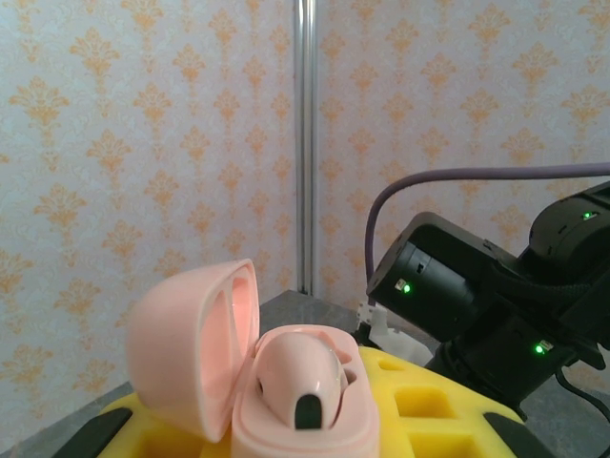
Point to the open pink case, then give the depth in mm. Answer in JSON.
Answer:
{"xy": [195, 348], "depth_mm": 63}

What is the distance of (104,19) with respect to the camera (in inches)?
18.32

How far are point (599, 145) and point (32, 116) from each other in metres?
0.741

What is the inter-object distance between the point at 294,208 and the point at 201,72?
35.6cm

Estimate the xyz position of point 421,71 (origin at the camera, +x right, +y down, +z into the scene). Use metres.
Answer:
(0.212, -0.277, 0.651)

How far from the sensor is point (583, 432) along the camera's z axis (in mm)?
477

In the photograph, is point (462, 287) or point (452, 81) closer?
point (462, 287)

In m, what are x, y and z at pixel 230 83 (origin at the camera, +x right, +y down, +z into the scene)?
(-0.121, -0.251, 0.642)

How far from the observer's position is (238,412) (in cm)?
6.3

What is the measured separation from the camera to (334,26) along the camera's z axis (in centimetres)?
72.7

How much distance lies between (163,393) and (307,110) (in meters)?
0.768

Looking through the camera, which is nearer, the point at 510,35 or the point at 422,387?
the point at 422,387

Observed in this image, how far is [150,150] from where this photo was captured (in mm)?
546

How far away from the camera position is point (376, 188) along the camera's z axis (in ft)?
2.479

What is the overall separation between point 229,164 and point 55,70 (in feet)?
0.969

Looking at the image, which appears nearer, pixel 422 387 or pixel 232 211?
pixel 422 387

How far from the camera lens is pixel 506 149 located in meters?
0.602

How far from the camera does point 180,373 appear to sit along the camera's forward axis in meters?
0.063
